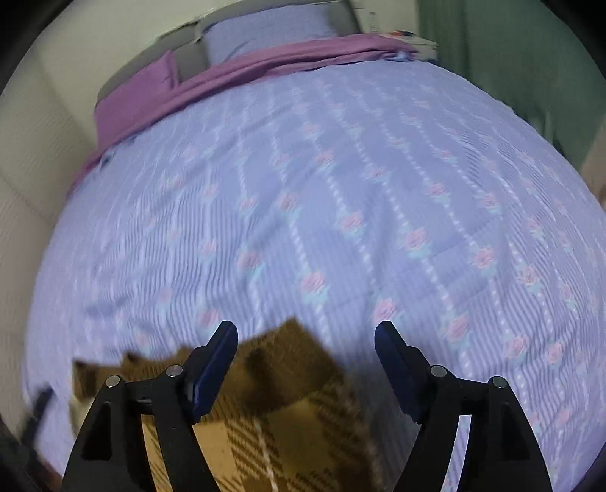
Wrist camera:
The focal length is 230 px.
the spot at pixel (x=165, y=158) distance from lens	0.365 metres
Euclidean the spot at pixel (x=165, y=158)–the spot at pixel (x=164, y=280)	0.282 metres
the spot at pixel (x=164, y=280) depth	0.230 metres
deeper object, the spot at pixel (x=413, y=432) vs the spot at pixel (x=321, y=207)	The spot at pixel (x=321, y=207)
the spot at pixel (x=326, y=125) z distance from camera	0.288 metres
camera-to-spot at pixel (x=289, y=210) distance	0.232 metres
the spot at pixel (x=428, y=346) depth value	0.151 metres
